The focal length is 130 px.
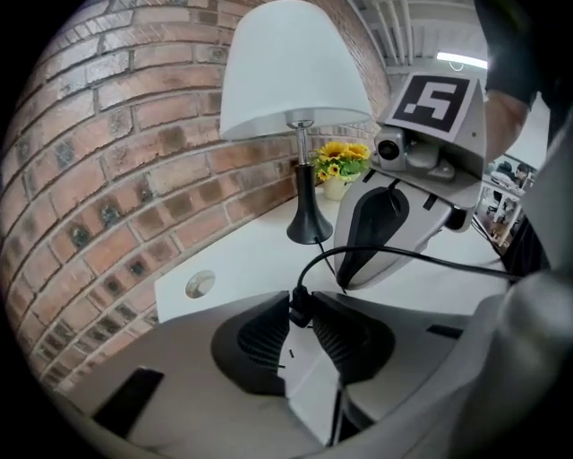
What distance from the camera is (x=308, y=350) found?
10.6 cm

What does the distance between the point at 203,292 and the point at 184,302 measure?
0.034m

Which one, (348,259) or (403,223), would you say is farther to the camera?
(348,259)

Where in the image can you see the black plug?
[298, 303]

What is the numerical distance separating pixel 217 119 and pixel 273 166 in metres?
0.180

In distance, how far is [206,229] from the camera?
0.847 ft

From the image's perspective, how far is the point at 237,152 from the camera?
26.4 centimetres

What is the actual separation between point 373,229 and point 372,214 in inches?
0.56

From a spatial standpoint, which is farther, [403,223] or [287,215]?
[287,215]

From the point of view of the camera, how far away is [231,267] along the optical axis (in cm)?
21.2

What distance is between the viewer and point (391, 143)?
0.081m

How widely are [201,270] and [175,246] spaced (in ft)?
0.258

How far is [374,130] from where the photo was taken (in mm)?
1099

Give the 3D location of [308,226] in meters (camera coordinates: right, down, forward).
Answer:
(0.023, 0.001, 0.246)

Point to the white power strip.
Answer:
[310,385]

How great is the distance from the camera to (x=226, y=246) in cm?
26.1

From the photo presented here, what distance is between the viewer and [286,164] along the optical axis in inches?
15.03

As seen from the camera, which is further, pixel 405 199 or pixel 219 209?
pixel 219 209

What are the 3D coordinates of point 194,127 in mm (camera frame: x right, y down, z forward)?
(-185, -179, 180)
